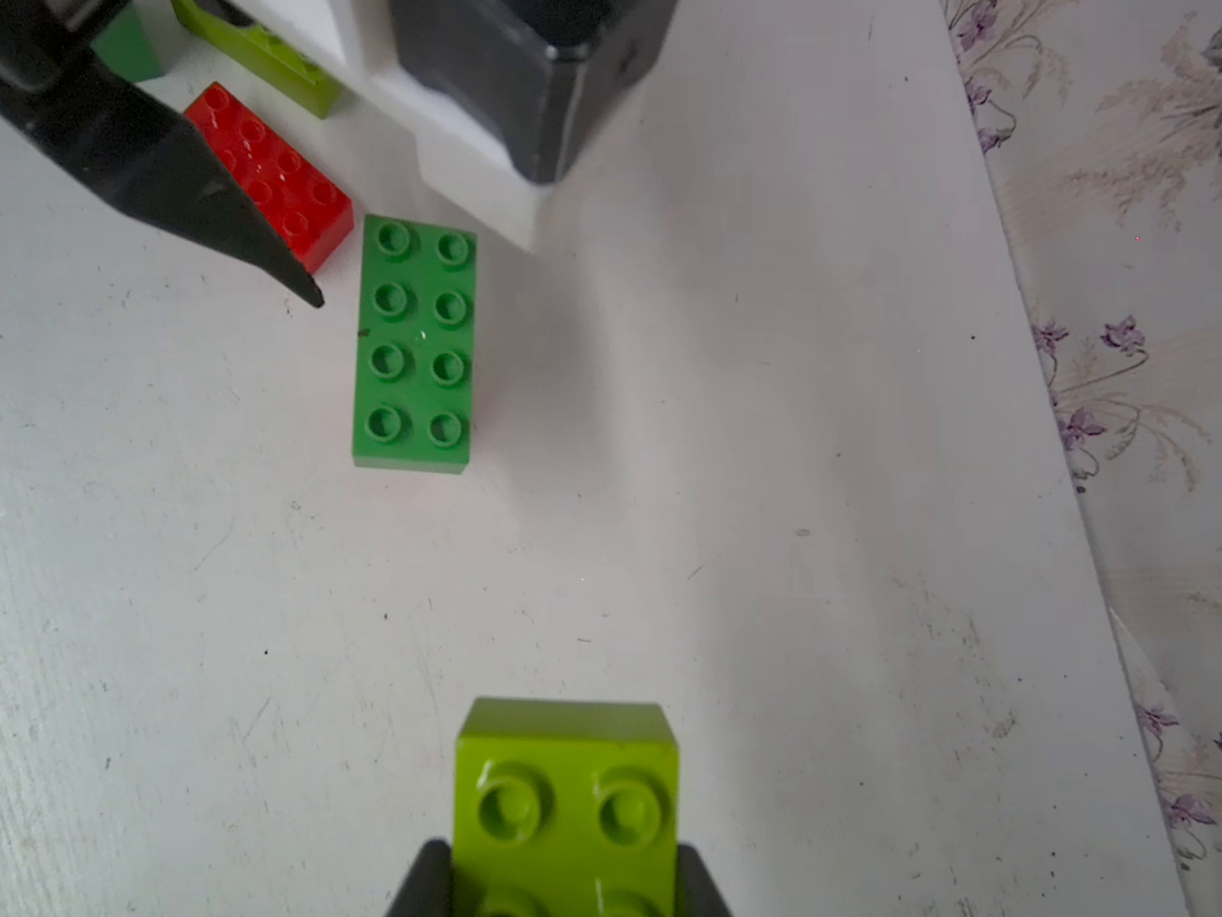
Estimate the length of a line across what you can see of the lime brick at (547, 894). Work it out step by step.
True size ≈ 2.8 cm
Edges: (453, 892), (673, 898)
Apparent size = sqrt((673 - 453)^2 + (898 - 892)^2) = 220 px
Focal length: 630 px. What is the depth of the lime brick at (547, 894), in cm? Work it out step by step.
Depth = focal length * true size / apparent size = 630 * 2.8 / 220 = 8.0 cm
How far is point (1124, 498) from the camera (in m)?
0.38
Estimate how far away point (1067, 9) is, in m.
0.35
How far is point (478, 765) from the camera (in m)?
0.08
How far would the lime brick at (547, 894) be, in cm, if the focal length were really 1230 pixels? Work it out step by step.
Depth = focal length * true size / apparent size = 1230 * 2.8 / 220 = 15.7 cm
